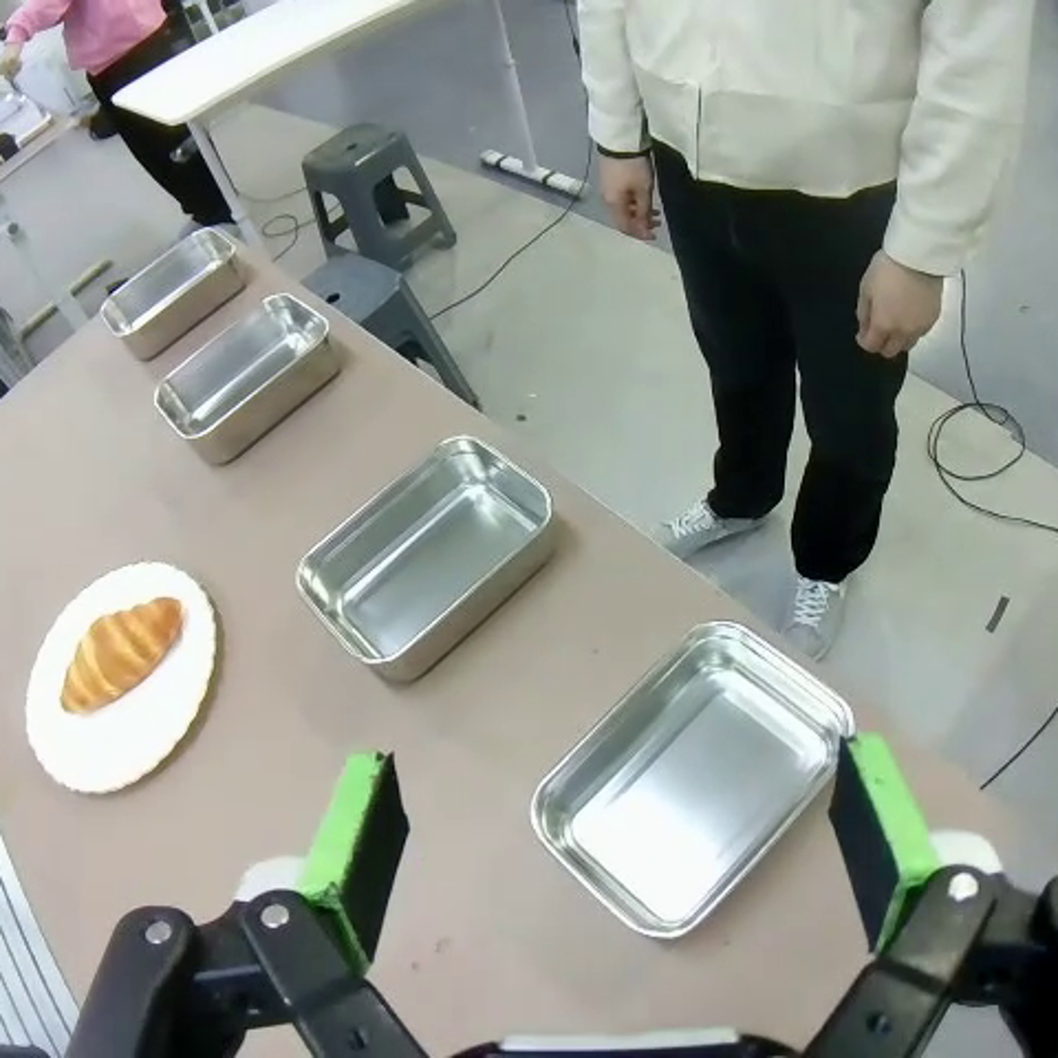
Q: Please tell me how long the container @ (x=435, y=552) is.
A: About 192 mm.
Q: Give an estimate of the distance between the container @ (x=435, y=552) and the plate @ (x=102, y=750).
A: About 339 mm.
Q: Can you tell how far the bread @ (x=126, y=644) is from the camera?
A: About 597 mm.
